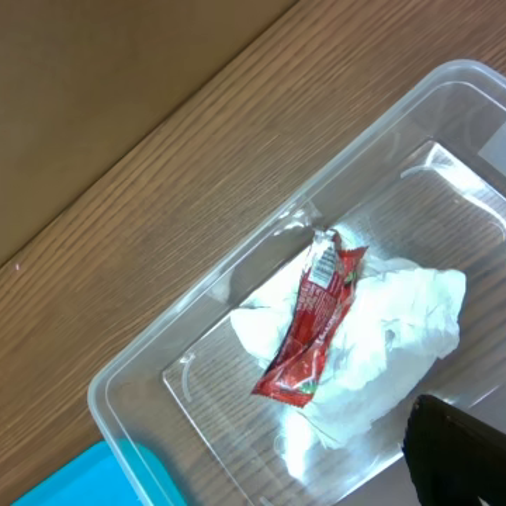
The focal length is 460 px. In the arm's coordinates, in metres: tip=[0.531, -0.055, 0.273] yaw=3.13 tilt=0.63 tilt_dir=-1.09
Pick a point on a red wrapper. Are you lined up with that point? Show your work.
Red wrapper: pixel (311, 323)
Going straight down, the gripper lands at: (300, 338)
Error right in the picture ≈ 0.008 m
Error up in the picture ≈ 0.011 m
Picture right, in the arm's axes = (cos(yaw), sin(yaw)) = (cos(3.13), sin(3.13)) = (-1.000, 0.012)
Picture up, in the arm's axes = (-sin(yaw), cos(yaw)) = (-0.012, -1.000)
Move = error right × picture right + error up × picture up = 0.008 × (-1.000, 0.012) + 0.011 × (-0.012, -1.000) = (-0.008, -0.011) m
Goal = tip + move = (0.531, -0.055) + (-0.008, -0.011) = (0.523, -0.066) m
Distance to move = √((-0.008)² + (-0.011)²) = 0.014 m
Lined up (within 0.02 m)? 0.014 < 0.02, so yes
